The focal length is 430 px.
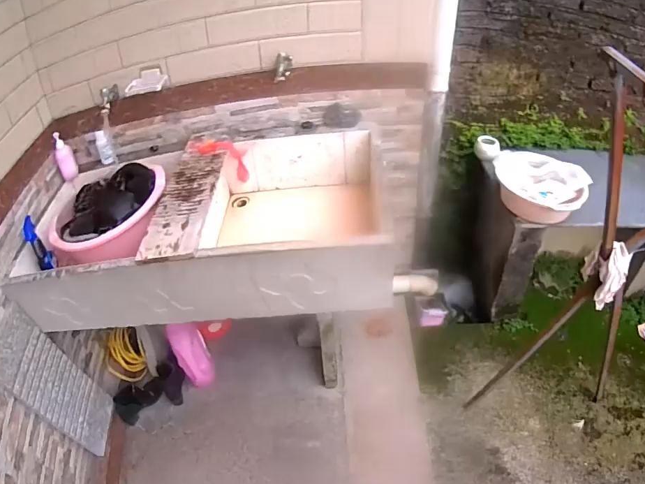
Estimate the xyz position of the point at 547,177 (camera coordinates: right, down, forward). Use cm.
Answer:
(76.1, -24.7, 134.1)

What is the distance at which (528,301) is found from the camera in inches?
78.10

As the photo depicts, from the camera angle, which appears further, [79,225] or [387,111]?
[387,111]

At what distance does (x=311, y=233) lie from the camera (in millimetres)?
1549

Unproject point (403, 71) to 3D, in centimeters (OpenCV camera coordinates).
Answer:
(22.4, -53.0, 124.2)

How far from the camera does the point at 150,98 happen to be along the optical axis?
4.219 feet

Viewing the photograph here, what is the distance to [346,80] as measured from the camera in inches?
51.22

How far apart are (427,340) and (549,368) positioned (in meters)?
0.572

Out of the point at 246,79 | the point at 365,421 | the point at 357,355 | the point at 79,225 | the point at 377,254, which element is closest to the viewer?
the point at 377,254

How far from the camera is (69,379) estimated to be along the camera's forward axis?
116.4 cm

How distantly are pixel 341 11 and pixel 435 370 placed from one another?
1341mm

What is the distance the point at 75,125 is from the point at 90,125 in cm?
6.2

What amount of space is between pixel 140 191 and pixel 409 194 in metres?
0.922

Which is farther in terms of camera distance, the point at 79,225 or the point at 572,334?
the point at 572,334

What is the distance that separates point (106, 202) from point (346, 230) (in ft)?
2.791

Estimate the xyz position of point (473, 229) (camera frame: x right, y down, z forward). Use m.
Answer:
(0.759, -0.073, 2.101)

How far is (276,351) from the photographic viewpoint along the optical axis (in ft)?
5.440

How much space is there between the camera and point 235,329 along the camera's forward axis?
66.51 inches

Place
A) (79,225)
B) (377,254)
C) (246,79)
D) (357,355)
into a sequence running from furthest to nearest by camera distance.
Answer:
1. (357,355)
2. (246,79)
3. (79,225)
4. (377,254)

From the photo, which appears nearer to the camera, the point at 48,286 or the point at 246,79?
the point at 48,286

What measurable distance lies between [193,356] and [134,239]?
0.588 meters

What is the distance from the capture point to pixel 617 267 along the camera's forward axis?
36.57 inches

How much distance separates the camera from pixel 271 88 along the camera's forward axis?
51.90 inches
